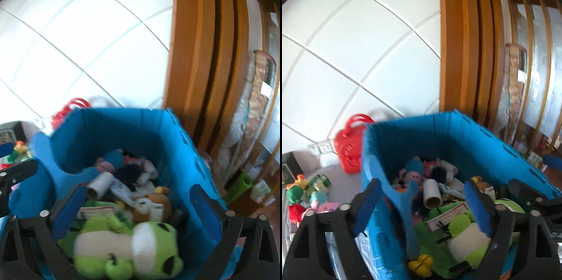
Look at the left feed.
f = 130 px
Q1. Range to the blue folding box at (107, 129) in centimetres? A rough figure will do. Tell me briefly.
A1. Close to 57 cm.

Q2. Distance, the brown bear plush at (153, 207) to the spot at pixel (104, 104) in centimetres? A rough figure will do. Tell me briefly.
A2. Roughly 64 cm.

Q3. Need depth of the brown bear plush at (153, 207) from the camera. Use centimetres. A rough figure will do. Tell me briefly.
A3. Roughly 30 cm.

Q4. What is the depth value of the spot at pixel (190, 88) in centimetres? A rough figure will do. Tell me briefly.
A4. Roughly 62 cm.

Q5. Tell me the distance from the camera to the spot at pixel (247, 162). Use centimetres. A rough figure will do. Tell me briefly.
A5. Close to 88 cm.

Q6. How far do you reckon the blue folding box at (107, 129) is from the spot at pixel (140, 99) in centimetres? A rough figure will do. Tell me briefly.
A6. Best guess: 30 cm.

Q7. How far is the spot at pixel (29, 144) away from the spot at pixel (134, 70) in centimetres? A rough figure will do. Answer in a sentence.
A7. That's roughly 91 cm.

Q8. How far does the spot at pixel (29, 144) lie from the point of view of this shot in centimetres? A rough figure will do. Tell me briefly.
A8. Depth: 76 cm.

